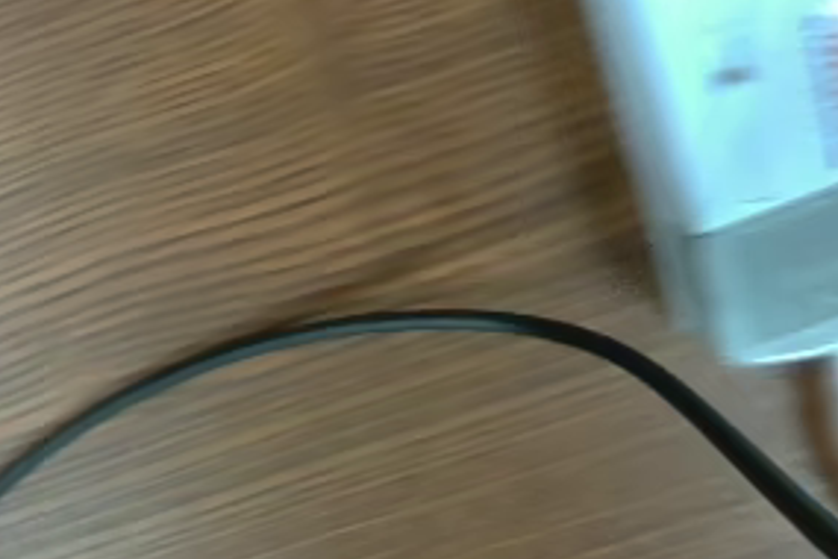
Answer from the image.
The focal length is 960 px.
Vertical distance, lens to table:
189 millimetres
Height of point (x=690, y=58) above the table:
21 millimetres
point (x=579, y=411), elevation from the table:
0 millimetres
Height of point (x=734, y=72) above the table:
23 millimetres
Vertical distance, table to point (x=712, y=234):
20 millimetres
